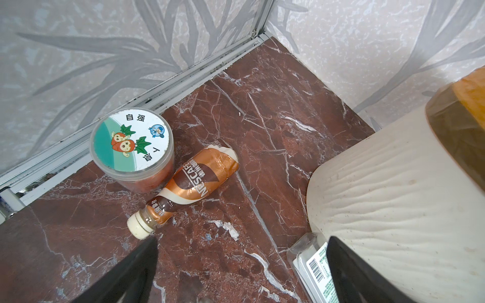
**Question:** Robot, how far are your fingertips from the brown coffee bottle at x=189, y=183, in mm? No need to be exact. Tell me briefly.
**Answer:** roughly 152 mm

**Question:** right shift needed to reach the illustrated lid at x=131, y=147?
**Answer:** no

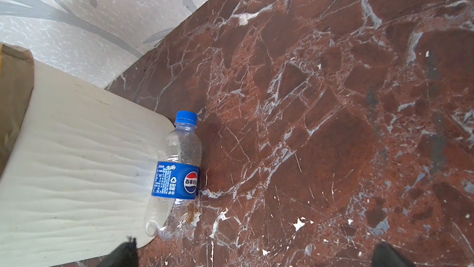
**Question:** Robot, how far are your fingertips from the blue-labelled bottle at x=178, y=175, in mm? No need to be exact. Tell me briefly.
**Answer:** roughly 233 mm

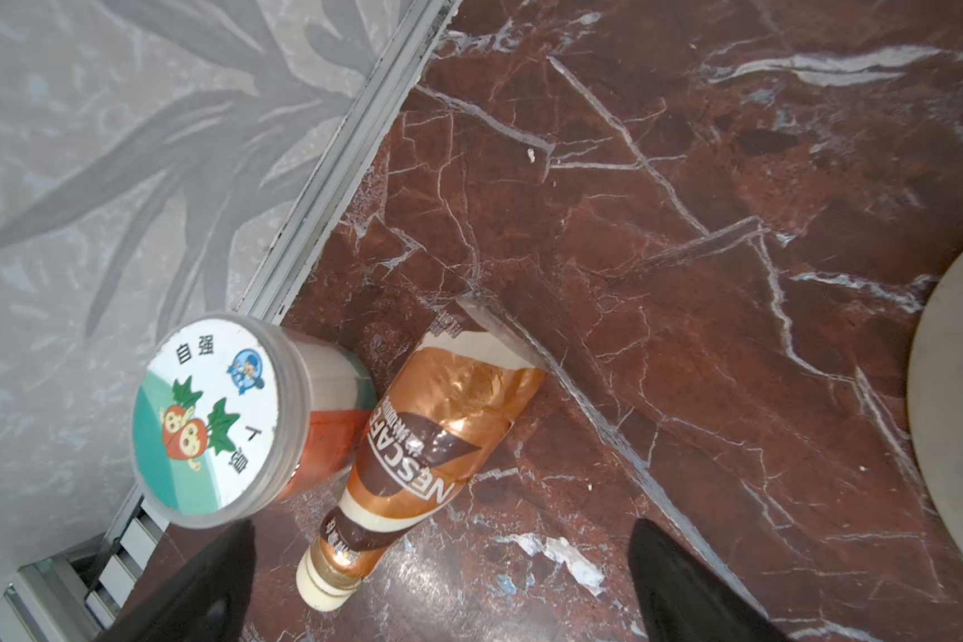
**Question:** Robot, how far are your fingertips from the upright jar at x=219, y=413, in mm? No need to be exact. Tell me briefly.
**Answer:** roughly 111 mm

